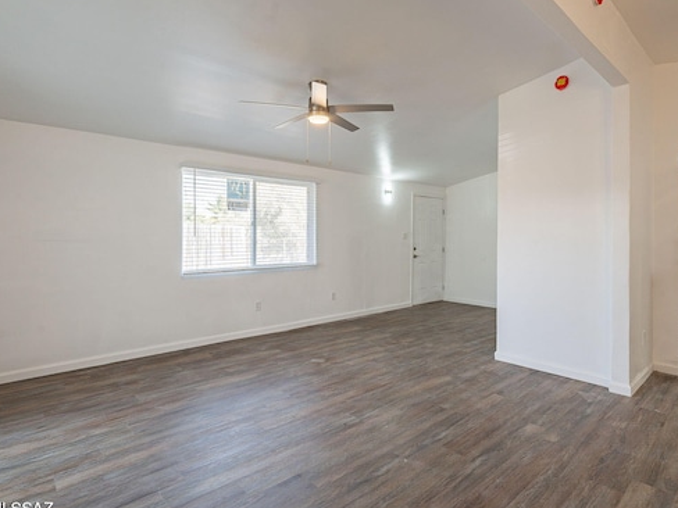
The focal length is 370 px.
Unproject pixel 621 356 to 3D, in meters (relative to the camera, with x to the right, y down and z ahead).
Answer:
(2.39, 0.86, 2.95)

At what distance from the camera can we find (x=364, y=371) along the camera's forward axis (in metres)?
3.75

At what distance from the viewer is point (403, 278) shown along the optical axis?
6990 mm

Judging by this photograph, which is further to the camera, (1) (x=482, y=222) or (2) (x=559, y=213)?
(1) (x=482, y=222)

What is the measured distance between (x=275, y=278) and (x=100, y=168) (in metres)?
2.38

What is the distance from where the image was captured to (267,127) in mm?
4163

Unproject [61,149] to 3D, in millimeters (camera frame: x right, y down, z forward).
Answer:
(-2695, -1041, 3925)

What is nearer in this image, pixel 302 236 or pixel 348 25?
pixel 348 25

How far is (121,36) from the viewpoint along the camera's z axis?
2594 mm

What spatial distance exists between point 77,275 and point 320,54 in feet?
10.7

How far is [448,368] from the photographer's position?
373 centimetres

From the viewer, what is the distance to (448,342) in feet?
15.3

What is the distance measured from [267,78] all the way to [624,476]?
3688mm

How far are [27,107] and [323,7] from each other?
2.80 metres

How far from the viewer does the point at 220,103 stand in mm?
3580

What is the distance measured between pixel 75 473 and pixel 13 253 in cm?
245

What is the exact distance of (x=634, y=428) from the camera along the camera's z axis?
244 cm

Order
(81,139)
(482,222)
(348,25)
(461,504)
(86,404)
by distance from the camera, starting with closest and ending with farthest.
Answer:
(461,504) → (348,25) → (86,404) → (81,139) → (482,222)

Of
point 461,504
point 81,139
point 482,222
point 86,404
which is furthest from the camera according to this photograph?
point 482,222

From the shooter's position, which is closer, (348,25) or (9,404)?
(348,25)

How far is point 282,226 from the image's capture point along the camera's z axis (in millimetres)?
5480

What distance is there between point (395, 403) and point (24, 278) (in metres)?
3.62

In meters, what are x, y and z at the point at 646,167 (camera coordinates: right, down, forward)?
(2.90, -0.82, 3.19)
